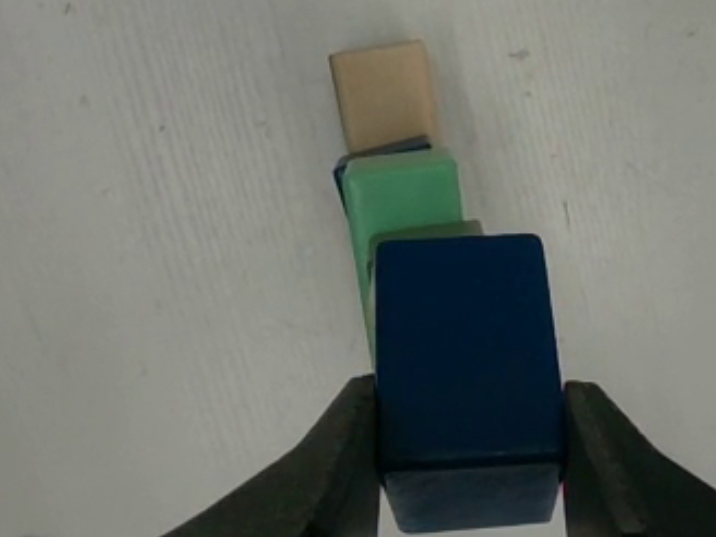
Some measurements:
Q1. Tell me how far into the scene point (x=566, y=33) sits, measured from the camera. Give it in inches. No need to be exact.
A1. 12

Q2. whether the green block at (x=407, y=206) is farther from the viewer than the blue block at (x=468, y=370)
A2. Yep.

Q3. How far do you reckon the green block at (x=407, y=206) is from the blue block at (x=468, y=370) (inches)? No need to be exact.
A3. 4

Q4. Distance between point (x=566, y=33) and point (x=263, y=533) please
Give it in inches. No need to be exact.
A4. 10

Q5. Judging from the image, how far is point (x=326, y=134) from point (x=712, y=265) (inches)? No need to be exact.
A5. 6

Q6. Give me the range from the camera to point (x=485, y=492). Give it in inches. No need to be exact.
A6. 5

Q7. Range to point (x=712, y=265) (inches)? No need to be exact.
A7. 13

